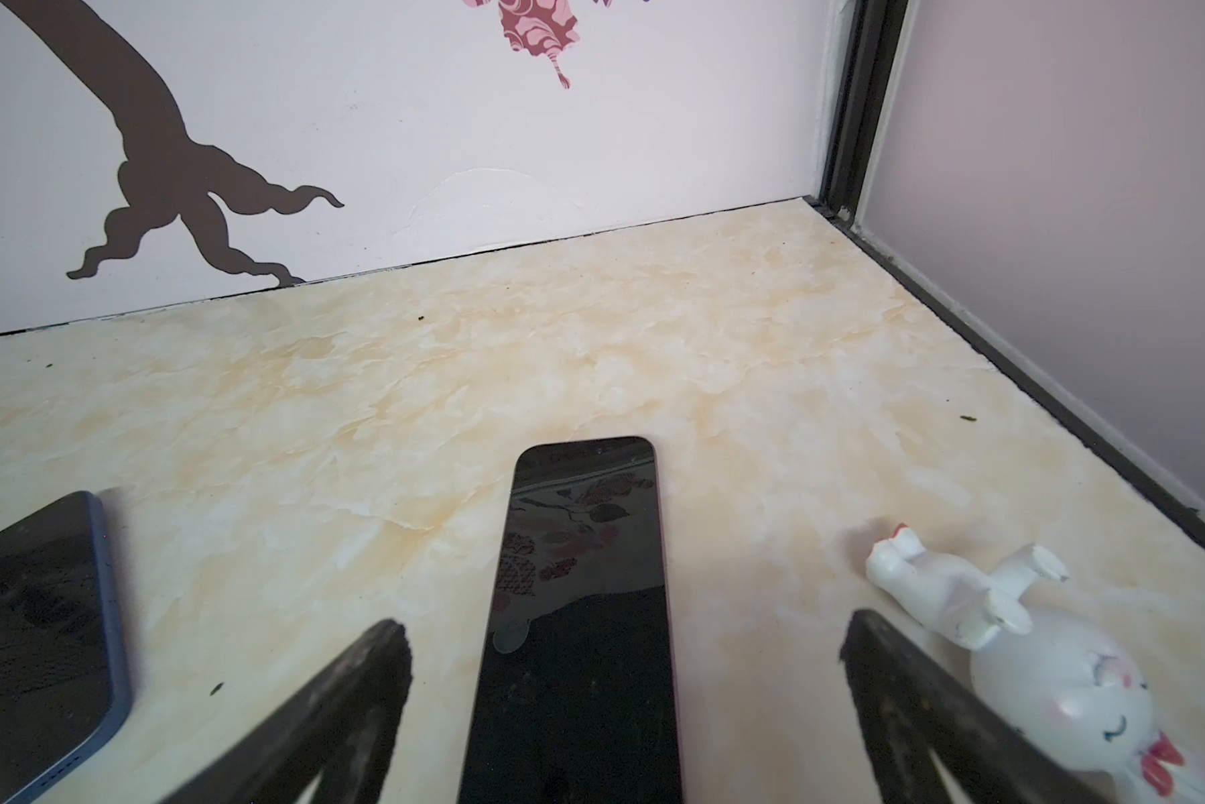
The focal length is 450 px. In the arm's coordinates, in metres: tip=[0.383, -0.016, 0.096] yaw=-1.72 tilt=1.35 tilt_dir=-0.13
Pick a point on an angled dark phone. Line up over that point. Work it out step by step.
Angled dark phone: pixel (574, 735)
Where the gripper would land: (644, 748)
Offset right in the image ≈ -0.023 m
Offset up in the image ≈ 0.005 m
Image right, in the arm's axes = (cos(yaw), sin(yaw)) = (cos(-1.72), sin(-1.72)) = (-0.149, -0.989)
Image up, in the arm's axes = (-sin(yaw), cos(yaw)) = (0.989, -0.149)
Move = offset right × image right + offset up × image up = -0.023 × (-0.149, -0.989) + 0.005 × (0.989, -0.149) = (0.008, 0.022) m
Target = tip + move = (0.383, -0.016) + (0.008, 0.022) = (0.391, 0.006) m
Distance to move = √(0.008² + 0.022²) = 0.023 m
Lined up to begin with (within 0.02 m)? 0.023 ≥ 0.02, so no
